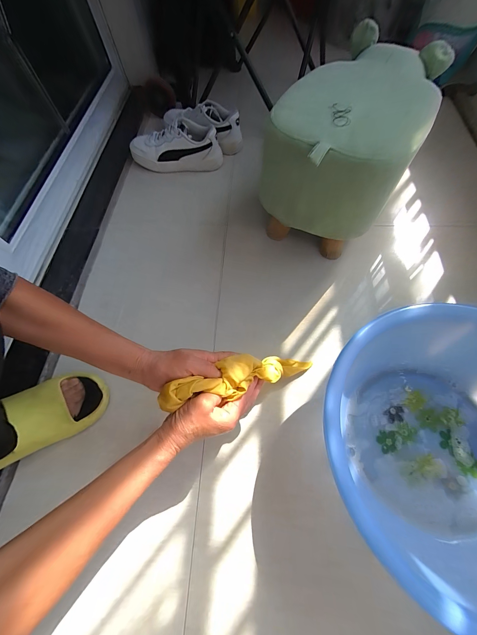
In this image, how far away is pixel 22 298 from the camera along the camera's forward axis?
1.019ft

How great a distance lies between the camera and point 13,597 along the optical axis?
199mm

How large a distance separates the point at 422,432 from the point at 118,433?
1.689ft

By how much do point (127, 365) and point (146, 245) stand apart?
405 millimetres

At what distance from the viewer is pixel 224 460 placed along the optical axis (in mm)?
414

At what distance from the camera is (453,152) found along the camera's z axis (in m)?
0.760

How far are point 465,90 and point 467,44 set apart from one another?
0.141 m

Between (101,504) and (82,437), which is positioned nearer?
(101,504)

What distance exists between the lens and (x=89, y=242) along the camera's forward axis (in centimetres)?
63.8

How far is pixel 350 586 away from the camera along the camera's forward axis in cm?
32.6

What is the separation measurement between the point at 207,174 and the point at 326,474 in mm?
797

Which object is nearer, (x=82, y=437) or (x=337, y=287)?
(x=82, y=437)

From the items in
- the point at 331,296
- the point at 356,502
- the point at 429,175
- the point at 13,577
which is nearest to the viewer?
the point at 13,577

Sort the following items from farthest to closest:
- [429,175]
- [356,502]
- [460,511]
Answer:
[429,175] → [460,511] → [356,502]

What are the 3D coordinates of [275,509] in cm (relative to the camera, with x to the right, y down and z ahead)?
(5.5, 28.8, 37.6)

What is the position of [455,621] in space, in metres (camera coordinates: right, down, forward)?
(0.201, 0.283, 0.233)

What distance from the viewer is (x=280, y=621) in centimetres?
32.4

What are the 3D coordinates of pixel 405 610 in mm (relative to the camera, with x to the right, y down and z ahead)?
(210, 370, 316)

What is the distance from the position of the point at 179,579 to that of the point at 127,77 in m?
1.476

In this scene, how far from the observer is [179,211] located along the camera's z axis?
2.302 feet

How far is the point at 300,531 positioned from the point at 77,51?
4.664ft

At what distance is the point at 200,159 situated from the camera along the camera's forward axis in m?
0.713
